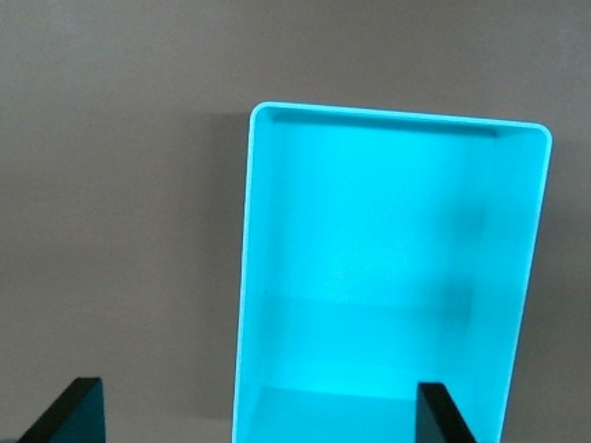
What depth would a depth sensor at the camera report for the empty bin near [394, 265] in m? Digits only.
0.546
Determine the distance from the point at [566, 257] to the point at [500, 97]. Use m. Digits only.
0.177
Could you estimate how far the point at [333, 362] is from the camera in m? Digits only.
0.573
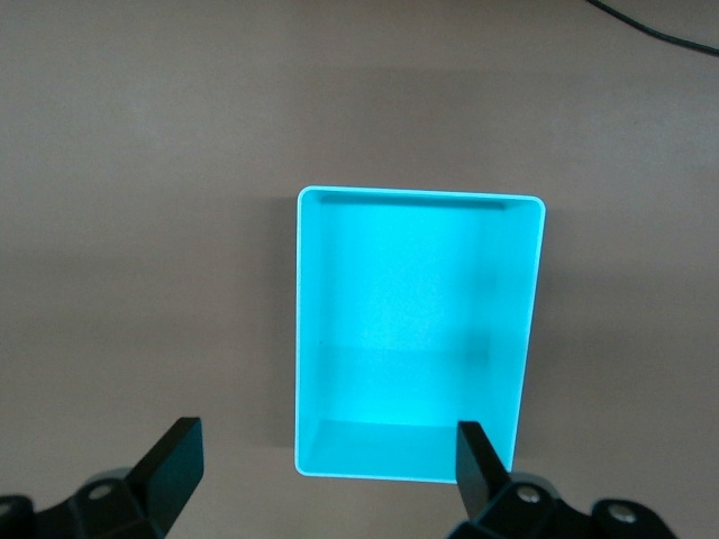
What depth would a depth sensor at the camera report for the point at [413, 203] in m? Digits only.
0.515
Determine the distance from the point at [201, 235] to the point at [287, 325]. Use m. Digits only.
0.153
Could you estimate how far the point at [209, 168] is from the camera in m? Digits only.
0.515
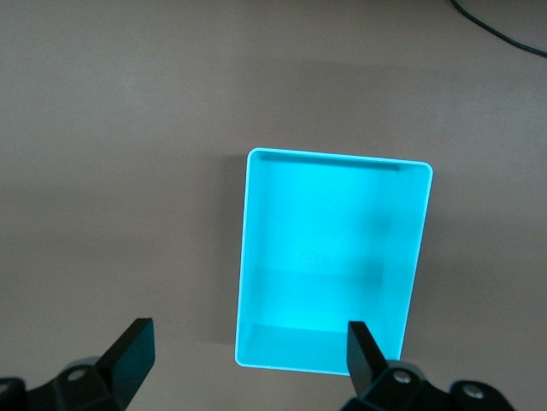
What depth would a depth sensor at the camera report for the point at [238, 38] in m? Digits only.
0.493
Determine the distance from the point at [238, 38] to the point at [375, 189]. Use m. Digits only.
0.312
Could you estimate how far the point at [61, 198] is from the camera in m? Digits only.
0.549
